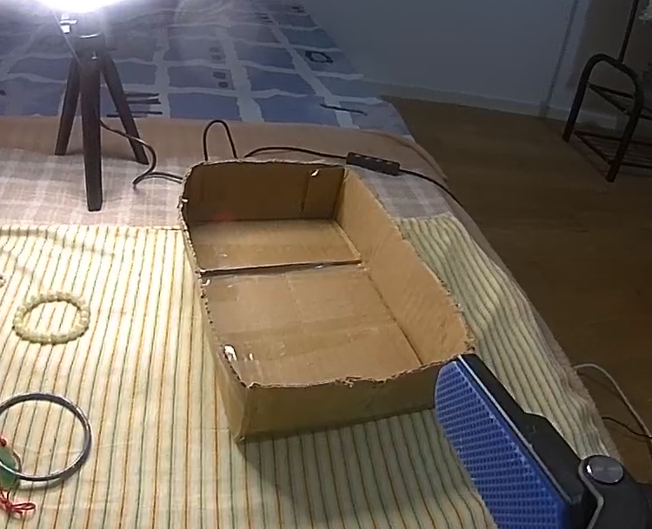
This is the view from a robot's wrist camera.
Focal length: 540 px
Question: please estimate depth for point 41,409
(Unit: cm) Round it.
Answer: 31 cm

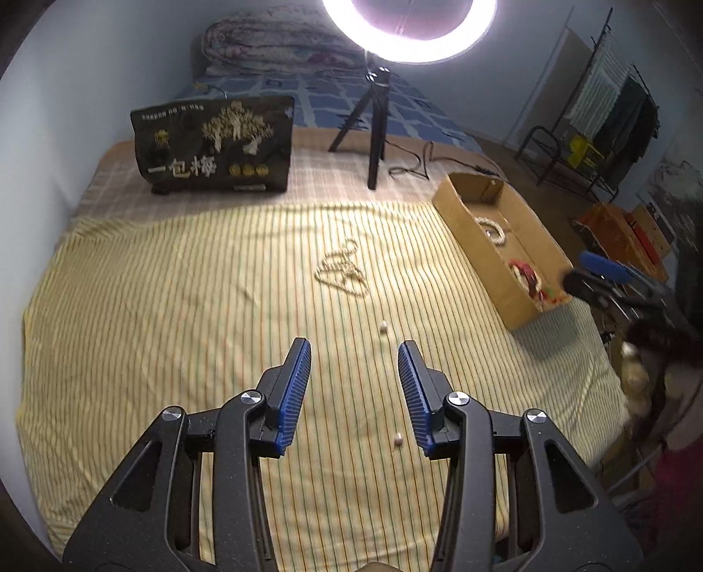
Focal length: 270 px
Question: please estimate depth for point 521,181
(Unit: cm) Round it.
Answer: 149 cm

